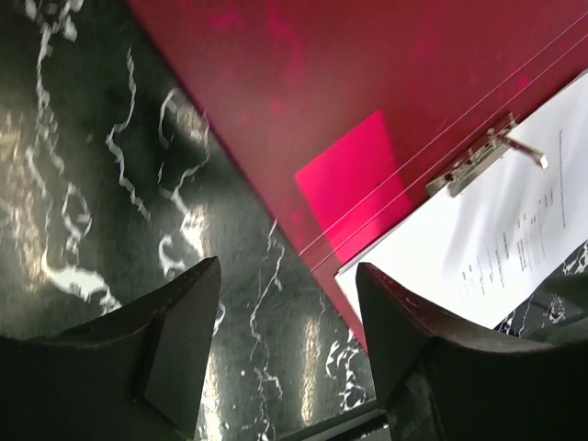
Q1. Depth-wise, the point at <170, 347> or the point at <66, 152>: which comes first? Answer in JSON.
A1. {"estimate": "point at <170, 347>"}

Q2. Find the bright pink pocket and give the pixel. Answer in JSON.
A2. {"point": [355, 183]}

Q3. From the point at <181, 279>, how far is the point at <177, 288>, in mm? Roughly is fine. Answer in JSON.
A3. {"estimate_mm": 11}

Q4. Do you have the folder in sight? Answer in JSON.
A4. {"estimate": true}

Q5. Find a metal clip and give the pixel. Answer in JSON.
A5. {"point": [482, 156]}

